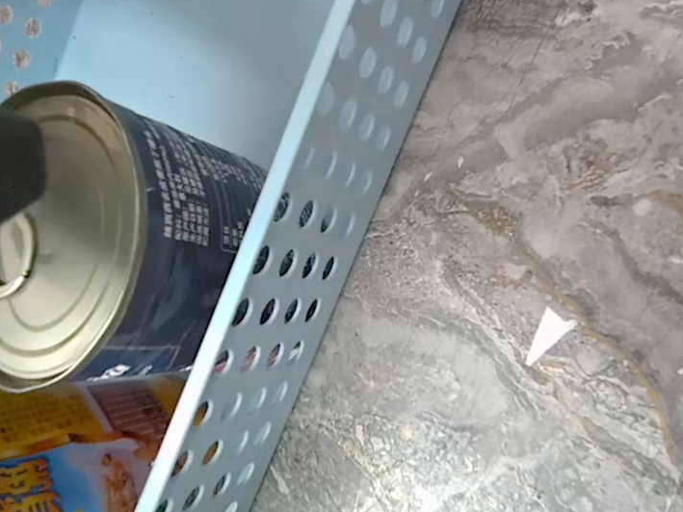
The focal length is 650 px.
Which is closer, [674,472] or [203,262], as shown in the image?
[203,262]

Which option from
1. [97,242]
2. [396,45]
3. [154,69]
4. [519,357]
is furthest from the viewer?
[154,69]

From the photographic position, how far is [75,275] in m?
0.156

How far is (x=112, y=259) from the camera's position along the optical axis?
15.2 cm

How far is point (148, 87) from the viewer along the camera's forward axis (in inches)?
11.64

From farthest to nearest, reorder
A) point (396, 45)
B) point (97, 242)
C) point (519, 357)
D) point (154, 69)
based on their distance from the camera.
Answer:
point (154, 69) > point (519, 357) > point (396, 45) > point (97, 242)

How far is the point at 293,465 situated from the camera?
248 millimetres

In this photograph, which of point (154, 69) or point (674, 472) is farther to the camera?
point (154, 69)

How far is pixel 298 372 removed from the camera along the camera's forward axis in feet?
0.766

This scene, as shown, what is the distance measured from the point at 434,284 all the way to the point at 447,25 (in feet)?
0.274

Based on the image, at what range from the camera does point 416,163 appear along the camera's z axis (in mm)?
236

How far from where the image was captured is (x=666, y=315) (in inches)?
7.74

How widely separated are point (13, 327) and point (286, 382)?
9.3 centimetres

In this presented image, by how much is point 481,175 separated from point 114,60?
0.623 ft

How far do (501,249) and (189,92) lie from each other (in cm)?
15.4

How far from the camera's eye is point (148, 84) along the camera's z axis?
296 mm

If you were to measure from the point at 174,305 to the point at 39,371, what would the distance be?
0.036 m

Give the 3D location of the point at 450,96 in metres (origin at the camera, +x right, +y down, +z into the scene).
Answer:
(0.038, -0.054, 0.232)

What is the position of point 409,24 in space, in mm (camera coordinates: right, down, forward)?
(20, -64, 190)

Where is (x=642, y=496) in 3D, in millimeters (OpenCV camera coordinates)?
(88, 65, 196)

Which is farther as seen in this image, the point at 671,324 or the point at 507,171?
the point at 507,171

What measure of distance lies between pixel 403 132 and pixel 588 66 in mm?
63

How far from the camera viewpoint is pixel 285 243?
0.575 ft
